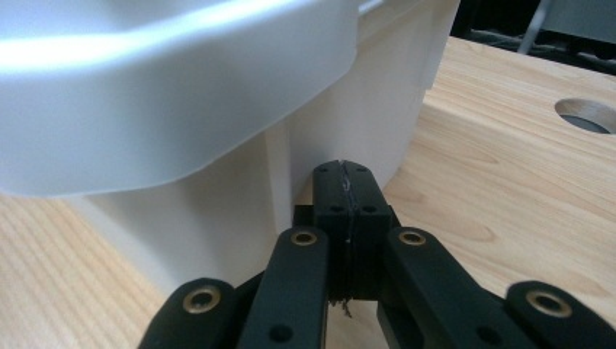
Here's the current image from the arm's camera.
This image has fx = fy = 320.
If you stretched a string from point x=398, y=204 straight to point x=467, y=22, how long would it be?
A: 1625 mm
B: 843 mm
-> A
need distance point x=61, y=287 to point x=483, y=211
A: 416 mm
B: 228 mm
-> B
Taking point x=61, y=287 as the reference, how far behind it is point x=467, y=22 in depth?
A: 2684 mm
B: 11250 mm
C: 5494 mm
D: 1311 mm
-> D
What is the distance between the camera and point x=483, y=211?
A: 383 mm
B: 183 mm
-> B
